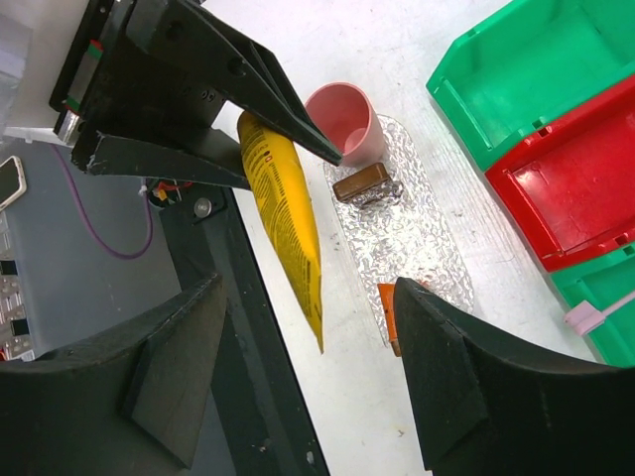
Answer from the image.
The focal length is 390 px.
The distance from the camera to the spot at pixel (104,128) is 16 cm.
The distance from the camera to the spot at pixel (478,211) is 44 cm.
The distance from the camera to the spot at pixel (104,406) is 6 cm.
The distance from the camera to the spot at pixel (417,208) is 46 cm.
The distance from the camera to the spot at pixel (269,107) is 19 cm.
